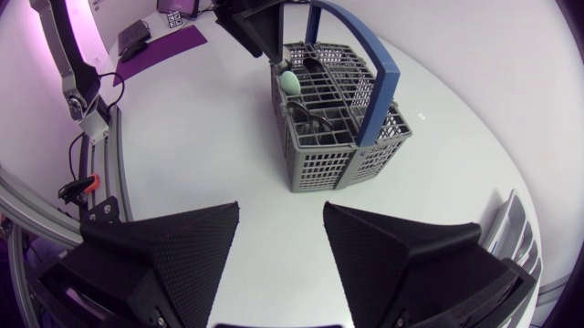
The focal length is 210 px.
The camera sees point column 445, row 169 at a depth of 328mm.
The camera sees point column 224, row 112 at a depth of 392mm.
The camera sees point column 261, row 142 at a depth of 352mm.
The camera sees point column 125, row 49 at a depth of 555mm.
